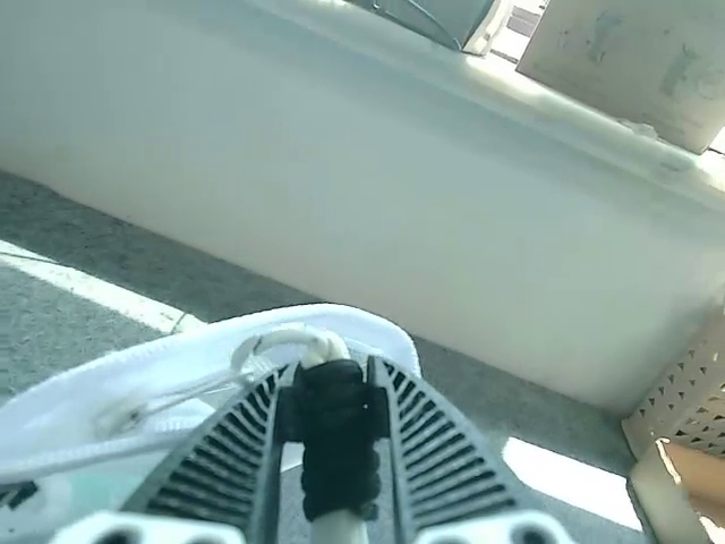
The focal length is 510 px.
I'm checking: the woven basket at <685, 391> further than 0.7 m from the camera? no
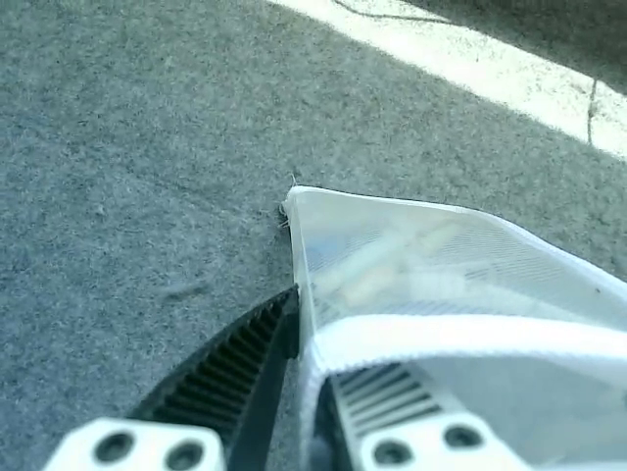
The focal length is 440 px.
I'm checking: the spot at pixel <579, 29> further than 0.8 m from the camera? no
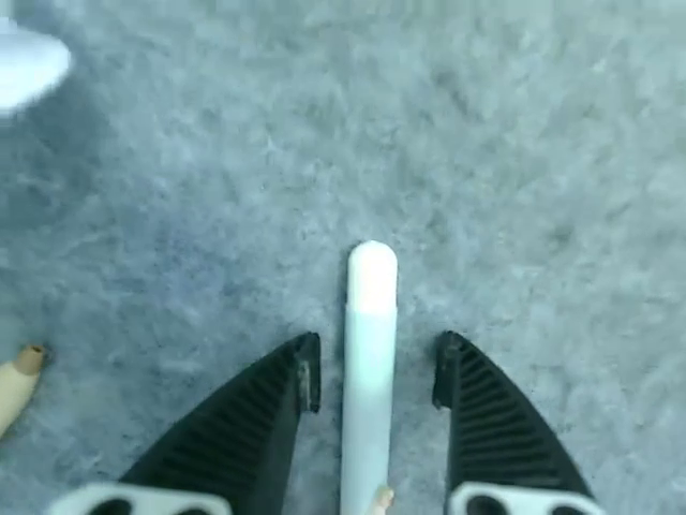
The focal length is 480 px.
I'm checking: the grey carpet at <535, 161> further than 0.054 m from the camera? yes
